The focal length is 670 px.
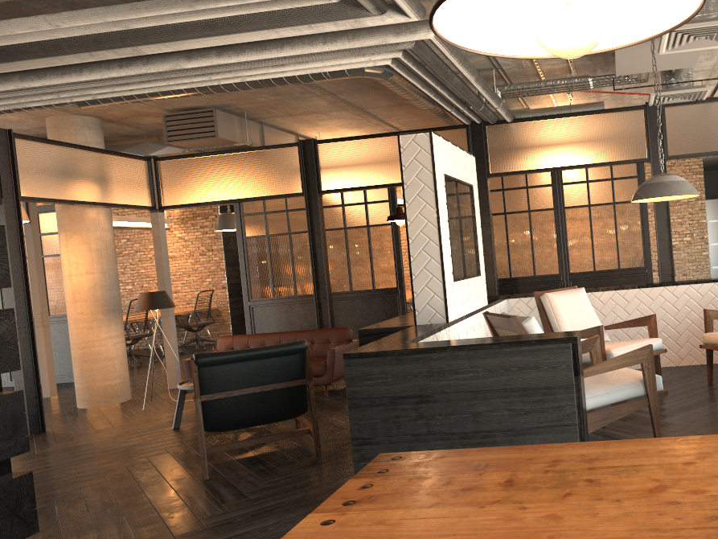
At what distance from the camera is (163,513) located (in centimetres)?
410

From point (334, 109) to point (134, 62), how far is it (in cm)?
330

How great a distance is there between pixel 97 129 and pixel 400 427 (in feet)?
20.3

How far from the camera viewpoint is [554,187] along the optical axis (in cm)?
810

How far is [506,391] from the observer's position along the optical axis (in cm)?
320

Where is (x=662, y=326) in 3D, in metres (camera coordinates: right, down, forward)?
(2.90, 0.56, 6.03)

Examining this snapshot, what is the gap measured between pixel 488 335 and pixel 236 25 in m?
2.98

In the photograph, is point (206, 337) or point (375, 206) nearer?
point (375, 206)

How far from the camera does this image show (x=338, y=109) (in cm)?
820

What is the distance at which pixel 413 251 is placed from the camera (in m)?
4.57

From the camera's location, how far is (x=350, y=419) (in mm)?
3504

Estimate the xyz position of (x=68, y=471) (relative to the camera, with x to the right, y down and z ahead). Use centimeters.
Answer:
(-193, 141, 543)

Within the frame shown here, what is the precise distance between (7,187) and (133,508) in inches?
155

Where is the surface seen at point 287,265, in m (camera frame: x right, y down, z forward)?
(-0.88, -0.06, 9.50)

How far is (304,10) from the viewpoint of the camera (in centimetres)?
413

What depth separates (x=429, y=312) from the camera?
4.55 metres

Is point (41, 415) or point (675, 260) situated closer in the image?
point (41, 415)

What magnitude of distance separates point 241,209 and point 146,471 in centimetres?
509

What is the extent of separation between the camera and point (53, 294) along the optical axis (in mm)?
10795

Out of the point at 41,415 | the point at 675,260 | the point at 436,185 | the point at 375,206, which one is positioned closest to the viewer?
the point at 436,185

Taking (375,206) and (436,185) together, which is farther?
(375,206)

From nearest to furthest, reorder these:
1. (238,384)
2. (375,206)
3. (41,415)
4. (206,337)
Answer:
(238,384)
(41,415)
(375,206)
(206,337)

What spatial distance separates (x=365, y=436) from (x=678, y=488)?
245 centimetres
